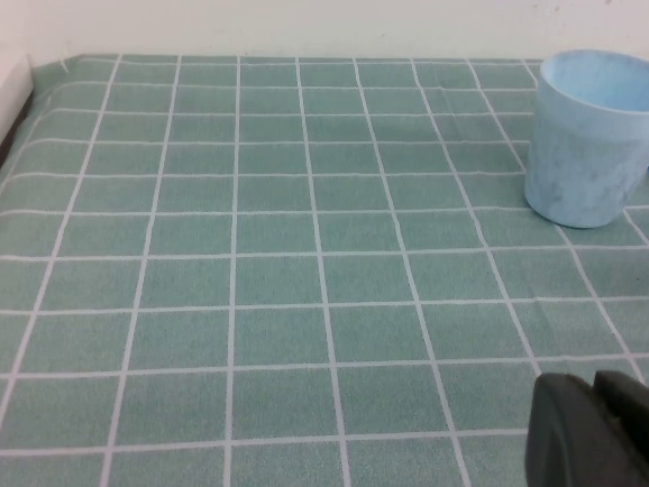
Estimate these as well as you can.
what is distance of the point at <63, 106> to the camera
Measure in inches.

20.0 inches.

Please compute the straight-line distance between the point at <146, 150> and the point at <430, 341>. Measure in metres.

0.242 metres.

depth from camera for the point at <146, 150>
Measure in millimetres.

467 millimetres.

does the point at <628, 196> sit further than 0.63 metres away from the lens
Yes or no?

No.

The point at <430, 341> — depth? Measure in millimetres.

341 millimetres.

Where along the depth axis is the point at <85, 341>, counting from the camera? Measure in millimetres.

329 millimetres.

